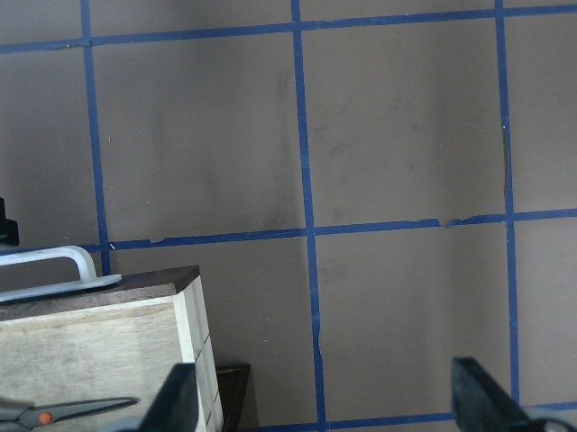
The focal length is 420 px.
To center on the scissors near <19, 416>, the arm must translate left.
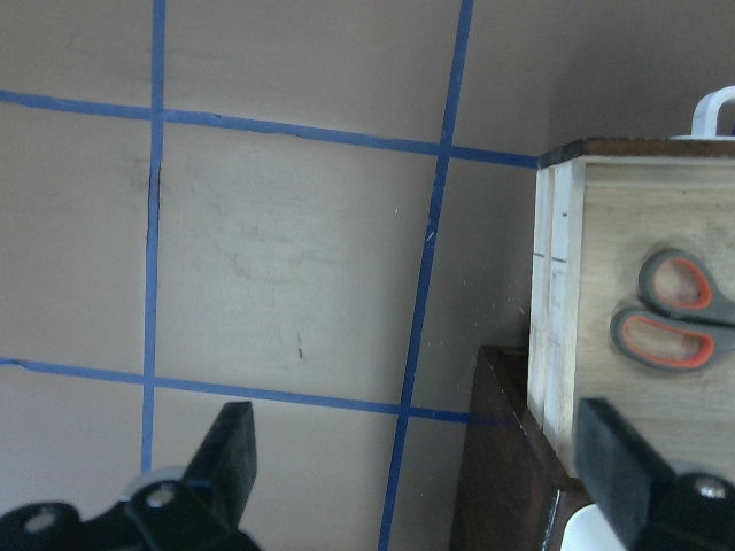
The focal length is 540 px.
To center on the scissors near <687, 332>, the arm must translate right.
